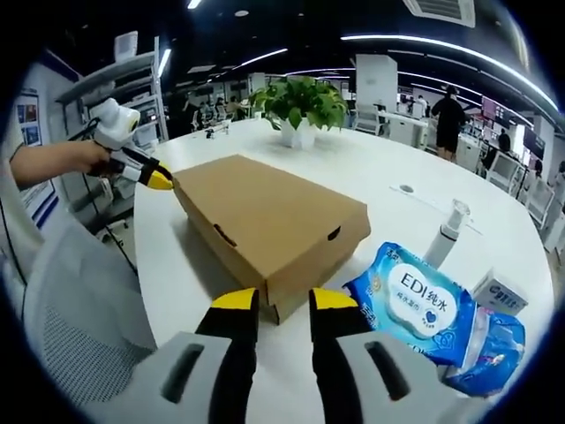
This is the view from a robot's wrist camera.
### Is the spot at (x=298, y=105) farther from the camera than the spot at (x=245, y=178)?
yes

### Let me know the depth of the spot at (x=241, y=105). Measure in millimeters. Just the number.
5313

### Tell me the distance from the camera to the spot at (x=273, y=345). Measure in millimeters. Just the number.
160

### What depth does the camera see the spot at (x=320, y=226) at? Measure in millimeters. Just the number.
158

